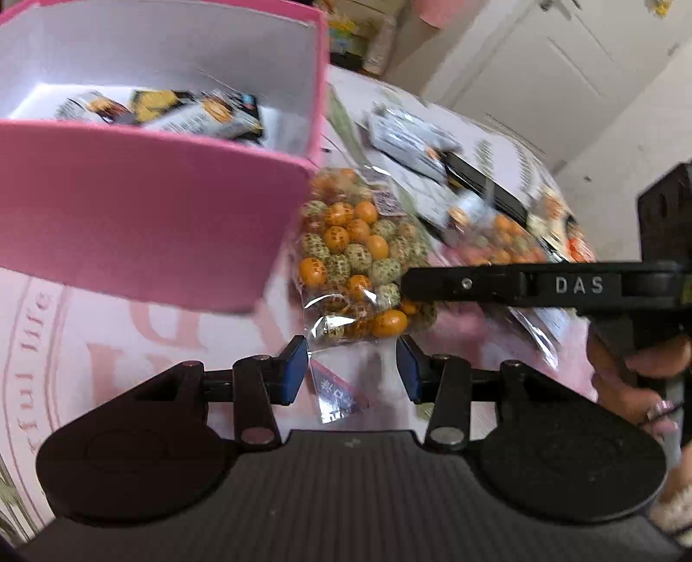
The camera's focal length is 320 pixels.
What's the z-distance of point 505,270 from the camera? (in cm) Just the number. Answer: 12.0
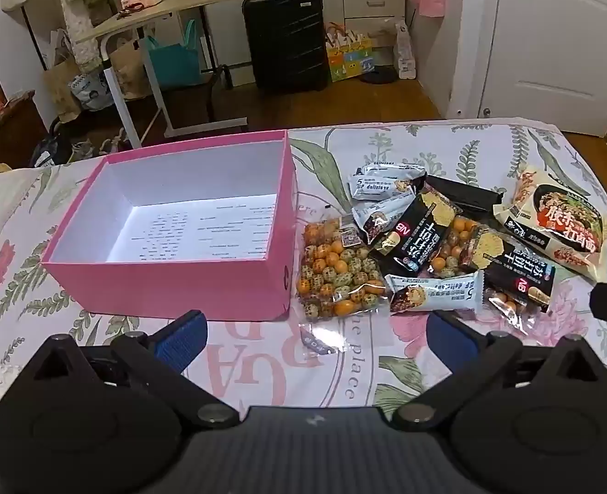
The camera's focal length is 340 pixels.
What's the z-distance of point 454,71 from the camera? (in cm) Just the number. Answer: 113.3
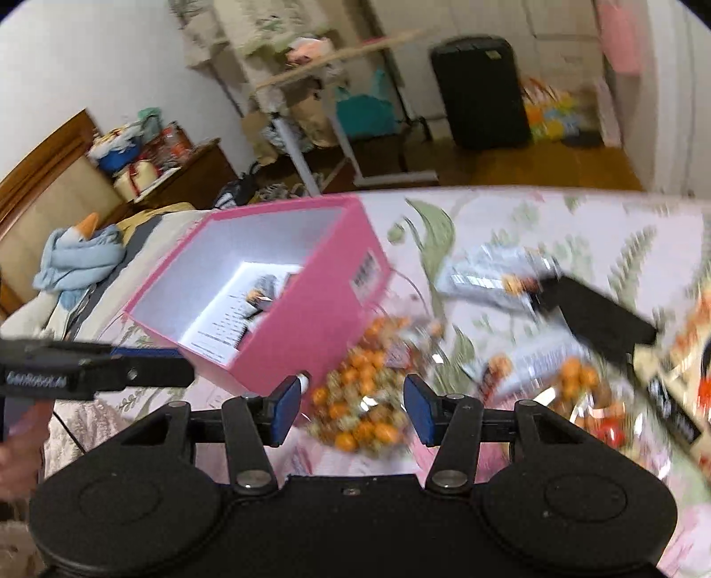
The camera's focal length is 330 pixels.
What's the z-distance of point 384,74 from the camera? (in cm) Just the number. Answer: 120.9
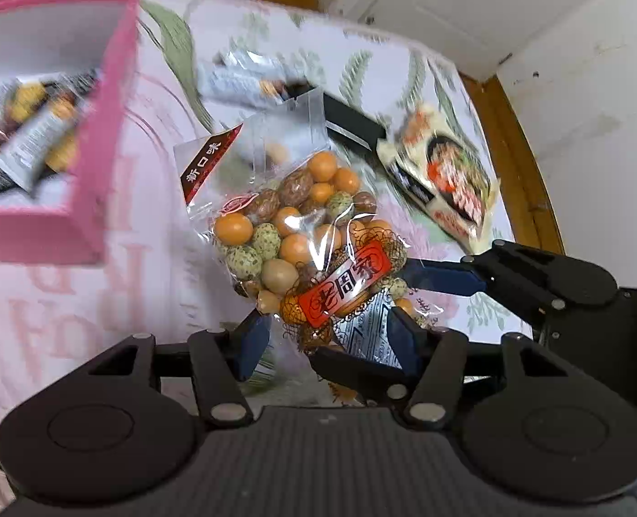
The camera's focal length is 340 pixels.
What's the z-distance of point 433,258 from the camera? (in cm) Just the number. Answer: 36.0
